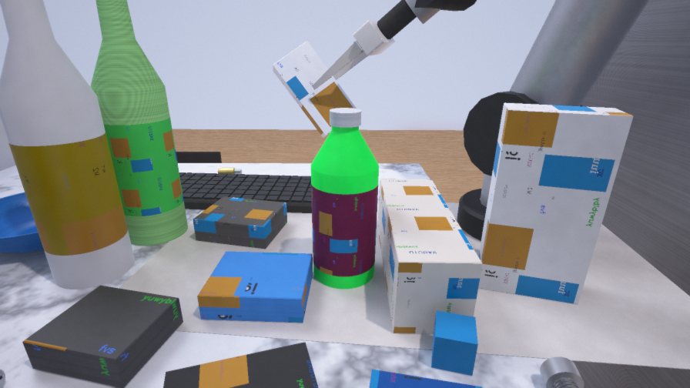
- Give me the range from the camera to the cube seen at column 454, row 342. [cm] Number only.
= 28.1
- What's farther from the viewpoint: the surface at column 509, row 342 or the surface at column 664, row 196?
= surface at column 664, row 196
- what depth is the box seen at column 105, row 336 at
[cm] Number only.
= 28.5
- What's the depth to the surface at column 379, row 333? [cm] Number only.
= 32.9
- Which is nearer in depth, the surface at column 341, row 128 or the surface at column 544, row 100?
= surface at column 341, row 128
